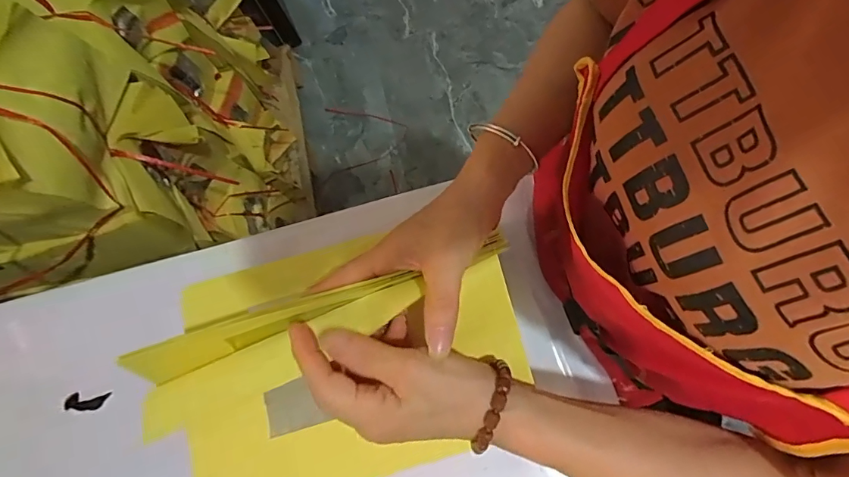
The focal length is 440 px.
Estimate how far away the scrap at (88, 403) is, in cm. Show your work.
Opposite edges: (64, 400), (109, 399)
Physical size ≈ 3.9 cm
Apparent size = √((109 − 64)² + (400 − 399)²) = 45 px
Distance from the camera = focal length × physical size ÷ apparent size = 440 × 3.9 ÷ 45 = 38.1 cm
